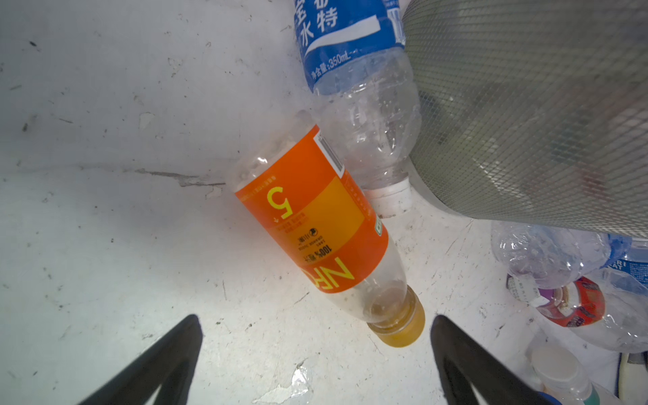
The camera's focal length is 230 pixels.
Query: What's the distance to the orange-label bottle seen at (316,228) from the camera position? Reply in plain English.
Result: The estimated depth of the orange-label bottle seen at (316,228) from the camera is 4.4 in.
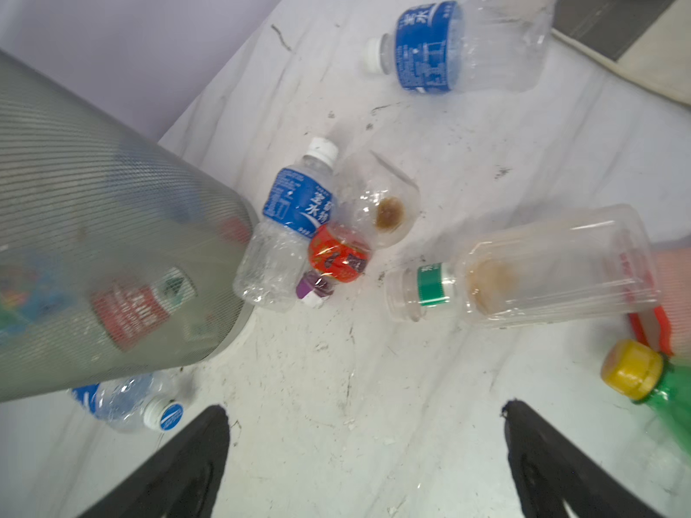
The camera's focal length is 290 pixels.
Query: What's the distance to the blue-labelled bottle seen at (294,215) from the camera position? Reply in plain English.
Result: The estimated depth of the blue-labelled bottle seen at (294,215) from the camera is 10.5 in.
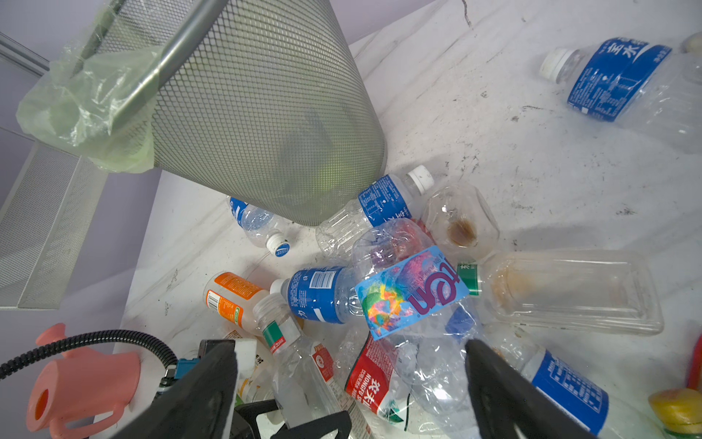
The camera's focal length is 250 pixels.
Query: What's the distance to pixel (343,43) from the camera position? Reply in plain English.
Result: The estimated depth of pixel (343,43) from the camera is 9.7 in.
